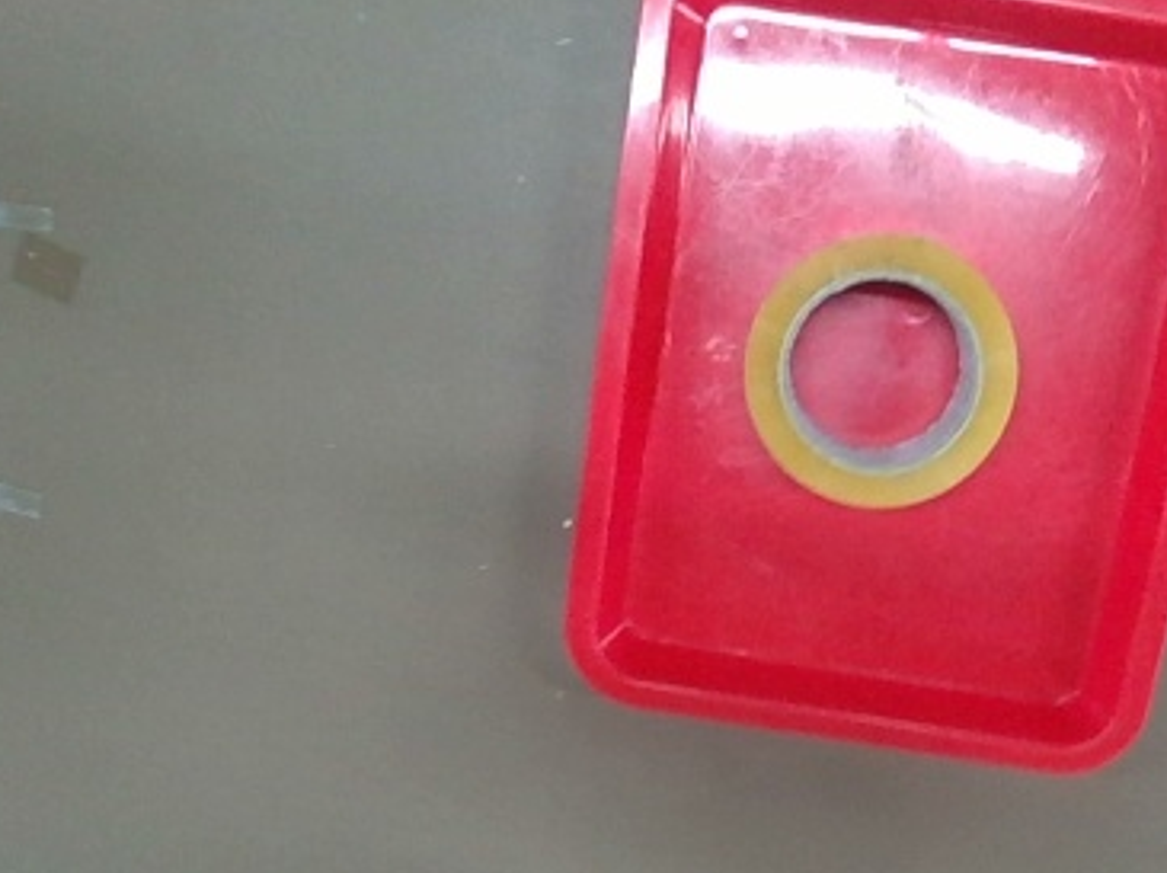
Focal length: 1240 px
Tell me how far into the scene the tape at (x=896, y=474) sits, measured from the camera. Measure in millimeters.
554 mm
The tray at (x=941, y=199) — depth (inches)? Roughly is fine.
21 in
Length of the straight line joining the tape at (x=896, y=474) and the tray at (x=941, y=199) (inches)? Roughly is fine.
5 in
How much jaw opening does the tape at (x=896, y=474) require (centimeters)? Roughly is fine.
12 cm
